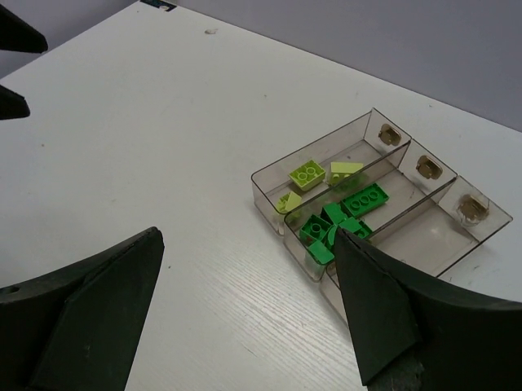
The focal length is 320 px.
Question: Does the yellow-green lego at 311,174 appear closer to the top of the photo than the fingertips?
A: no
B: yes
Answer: B

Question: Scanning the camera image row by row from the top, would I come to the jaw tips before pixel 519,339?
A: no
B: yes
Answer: B

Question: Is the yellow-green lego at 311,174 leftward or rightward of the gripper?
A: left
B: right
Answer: B

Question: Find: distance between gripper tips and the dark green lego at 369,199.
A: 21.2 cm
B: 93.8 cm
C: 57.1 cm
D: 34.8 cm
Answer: D

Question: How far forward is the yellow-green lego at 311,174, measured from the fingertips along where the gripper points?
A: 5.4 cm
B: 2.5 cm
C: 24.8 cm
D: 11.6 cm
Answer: C

